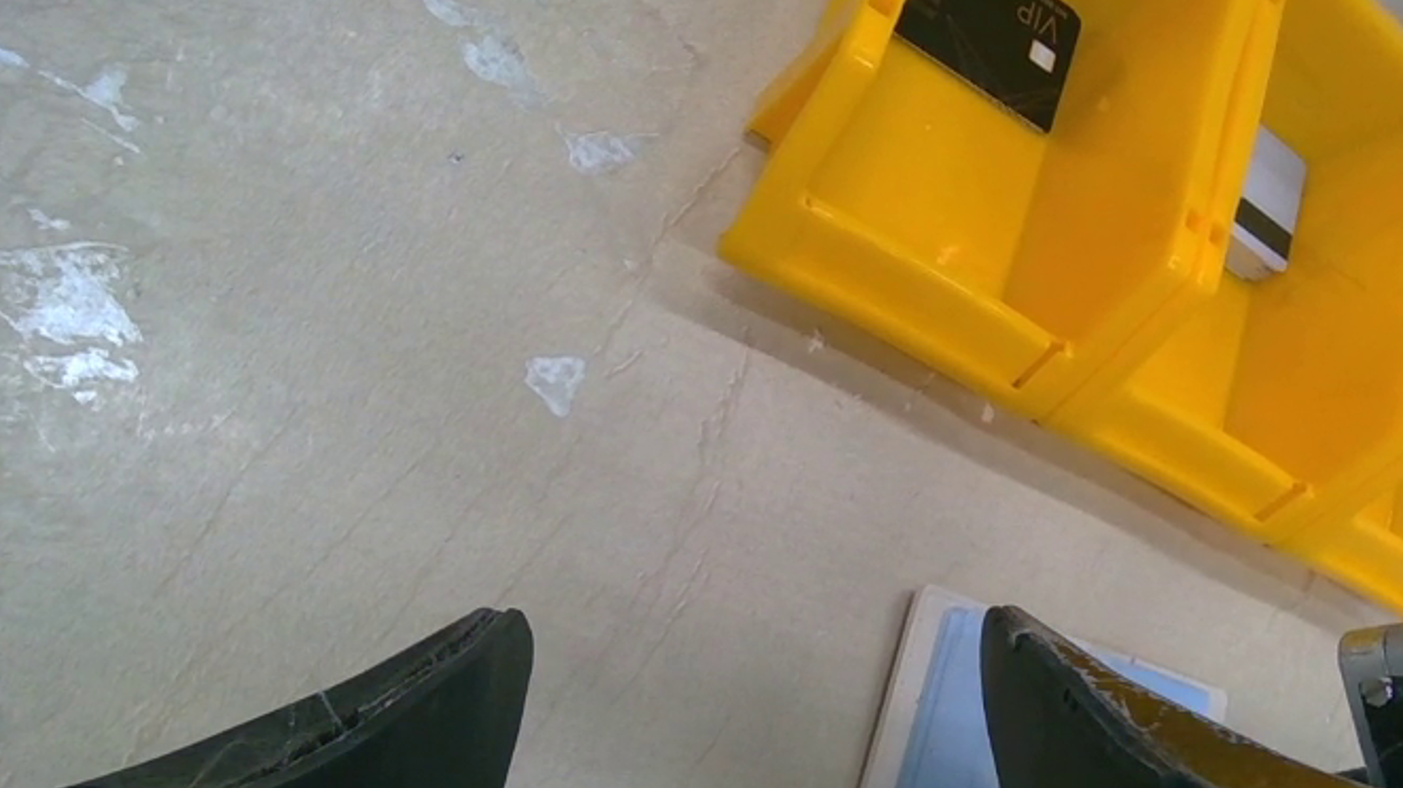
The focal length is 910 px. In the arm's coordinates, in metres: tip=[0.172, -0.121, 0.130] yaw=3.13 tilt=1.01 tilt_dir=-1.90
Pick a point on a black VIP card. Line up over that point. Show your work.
Black VIP card: pixel (986, 22)
Spot straight below the gripper: (572, 606)
Error right in the image ≈ 0.138 m
Error up in the image ≈ 0.207 m
Image right, in the arm's axes = (cos(yaw), sin(yaw)) = (cos(3.13), sin(3.13)) = (-1.000, 0.012)
Image up, in the arm's axes = (-sin(yaw), cos(yaw)) = (-0.012, -1.000)
Move = error right * image right + error up * image up = 0.138 * (-1.000, 0.012) + 0.207 * (-0.012, -1.000) = (-0.140, -0.205) m
Target = tip + move = (0.172, -0.121) + (-0.140, -0.205) = (0.032, -0.326) m
Distance to move = sqrt((-0.140)^2 + (-0.205)^2) = 0.248 m
Lined up before the move (within 0.02 m)? 0.248 >= 0.02, so no
